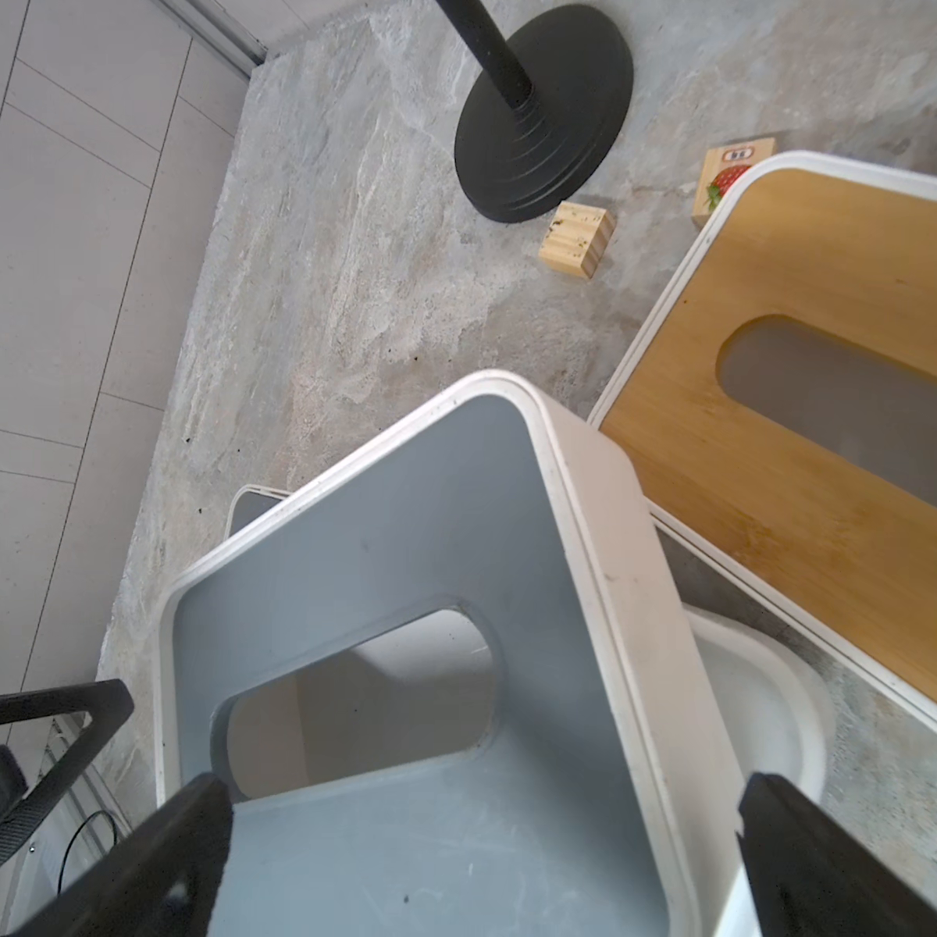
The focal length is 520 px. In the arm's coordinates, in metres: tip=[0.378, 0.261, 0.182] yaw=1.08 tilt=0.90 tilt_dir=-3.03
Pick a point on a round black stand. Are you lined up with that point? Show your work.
Round black stand: pixel (547, 99)
Where the gripper would land if it went straight down: (533, 778)
Gap right in the image ≈ -0.056 m, ignoring height (the point only appears right of the landing spot because of the viewpoint)
Gap up in the image ≈ 0.310 m
Image right, in the arm's axes = (cos(yaw), sin(yaw)) = (cos(1.08), sin(1.08)) = (0.471, 0.882)
Image up, in the arm's axes = (-sin(yaw), cos(yaw)) = (-0.882, 0.471)
Move = gap right × image right + gap up × image up = -0.056 × (0.471, 0.882) + 0.310 × (-0.882, 0.471) = (-0.300, 0.097) m
New position = tip + move = (0.378, 0.261) + (-0.300, 0.097) = (0.078, 0.358) m
Length of the move = √((-0.300)² + 0.097²) = 0.315 m
Lined up (within 0.02 m)? 0.315 ≥ 0.02, so no
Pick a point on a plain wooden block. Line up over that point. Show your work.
Plain wooden block: pixel (574, 245)
Where the gripper would land if it went straight down: (533, 778)
Gap right in the image ≈ -0.044 m, ignoring height (the point only appears right of the landing spot because of the viewpoint)
Gap up in the image ≈ 0.217 m
Image right, in the arm's axes = (cos(yaw), sin(yaw)) = (cos(1.08), sin(1.08)) = (0.471, 0.882)
Image up, in the arm's axes = (-sin(yaw), cos(yaw)) = (-0.882, 0.471)
Move = gap right × image right + gap up × image up = -0.044 × (0.471, 0.882) + 0.217 × (-0.882, 0.471) = (-0.212, 0.063) m
New position = tip + move = (0.378, 0.261) + (-0.212, 0.063) = (0.166, 0.324) m
Length of the move = √((-0.212)² + 0.063²) = 0.221 m
Lined up to begin with (within 0.02 m)? 0.221 ≥ 0.02, so no
